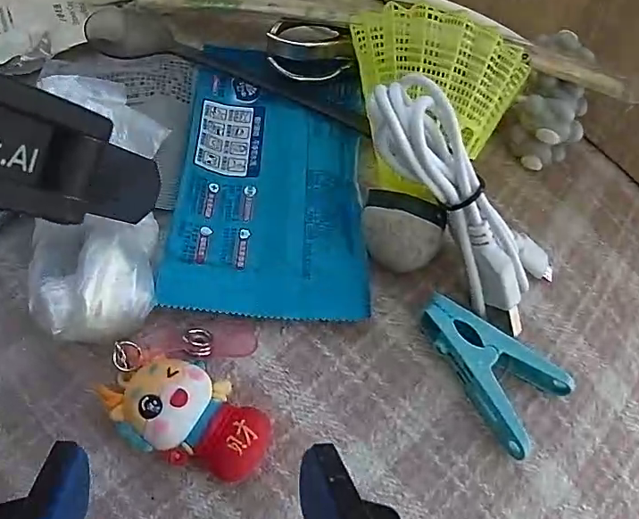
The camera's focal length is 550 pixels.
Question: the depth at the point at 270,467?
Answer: 14.9 centimetres

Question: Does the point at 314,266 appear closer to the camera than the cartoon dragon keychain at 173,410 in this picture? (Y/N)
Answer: N

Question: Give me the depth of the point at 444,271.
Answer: 18.2 centimetres

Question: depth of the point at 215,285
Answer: 16.7 centimetres

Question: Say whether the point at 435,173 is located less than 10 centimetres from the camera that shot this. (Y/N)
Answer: N

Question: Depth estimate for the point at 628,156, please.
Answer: 20.4 centimetres

